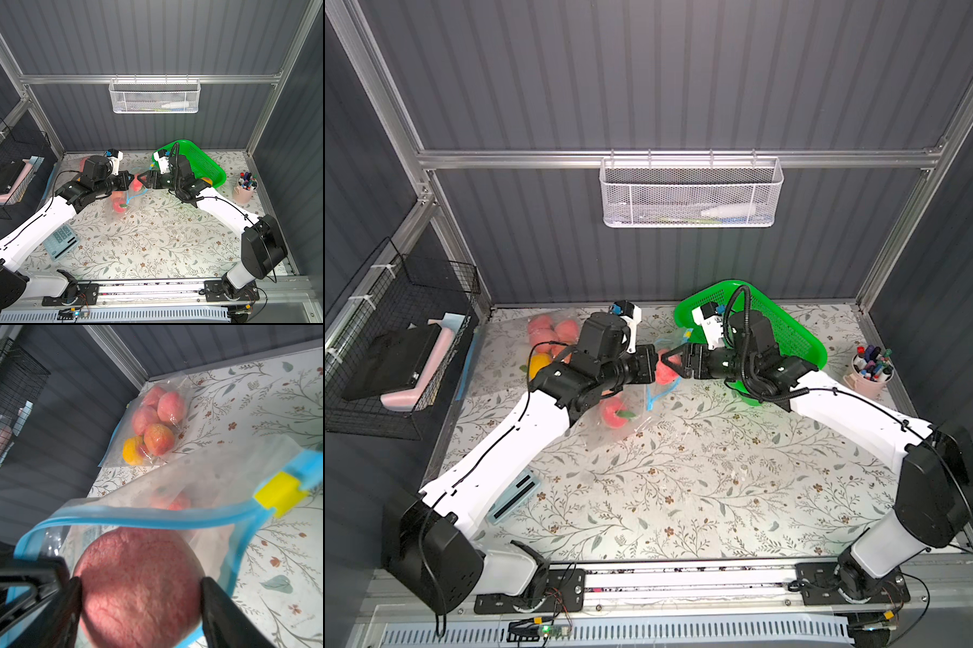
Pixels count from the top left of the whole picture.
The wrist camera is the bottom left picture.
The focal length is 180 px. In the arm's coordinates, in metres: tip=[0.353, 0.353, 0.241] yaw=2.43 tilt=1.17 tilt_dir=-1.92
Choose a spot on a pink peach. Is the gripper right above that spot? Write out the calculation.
Pink peach: pixel (139, 585)
Spot straight below the gripper: (144, 586)
Gap right in the image ≈ 0.008 m (as if seen from straight overhead; perspective puts the point's pixel left of the landing spot)
Gap up in the image ≈ -0.001 m
Image right, in the arm's axes = (cos(yaw), sin(yaw)) = (cos(2.43), sin(2.43)) = (-0.757, 0.653)
Image up, in the arm's axes = (-sin(yaw), cos(yaw)) = (-0.653, -0.757)
Move = gap right × image right + gap up × image up = 0.008 × (-0.757, 0.653) + (-0.001) × (-0.653, -0.757) = (-0.005, 0.006) m
Target = tip + move = (0.353, 0.353) + (-0.005, 0.006) = (0.348, 0.359) m
Distance to move = √((-0.005)² + 0.006²) = 0.008 m
Lined up (within 0.02 m)? 0.008 < 0.02, so yes
